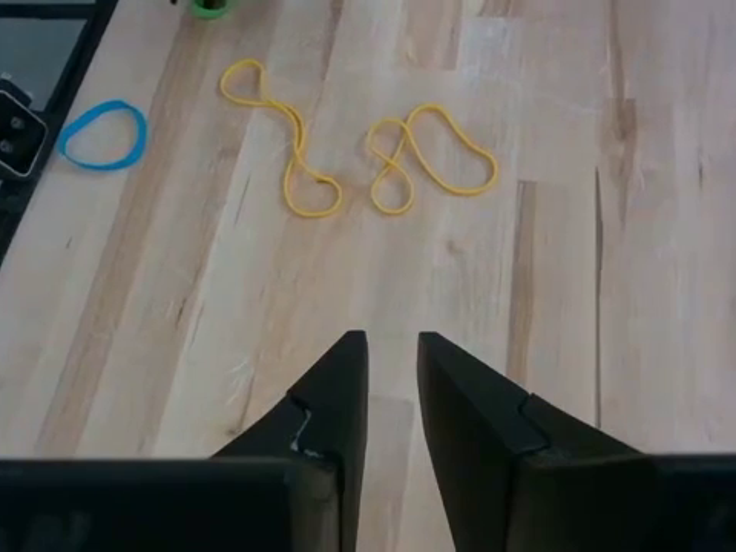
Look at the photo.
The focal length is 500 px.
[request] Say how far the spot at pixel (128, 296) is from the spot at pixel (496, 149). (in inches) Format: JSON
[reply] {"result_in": 9.4}
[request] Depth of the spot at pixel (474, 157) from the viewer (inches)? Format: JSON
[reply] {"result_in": 12.0}
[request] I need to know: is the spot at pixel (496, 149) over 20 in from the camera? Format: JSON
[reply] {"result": false}
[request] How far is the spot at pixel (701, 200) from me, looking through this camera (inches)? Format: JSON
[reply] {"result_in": 11.0}
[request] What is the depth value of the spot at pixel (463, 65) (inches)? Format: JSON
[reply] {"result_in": 13.0}
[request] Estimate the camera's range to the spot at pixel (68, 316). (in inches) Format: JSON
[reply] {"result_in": 11.6}
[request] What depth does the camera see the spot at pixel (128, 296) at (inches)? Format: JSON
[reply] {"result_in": 11.6}
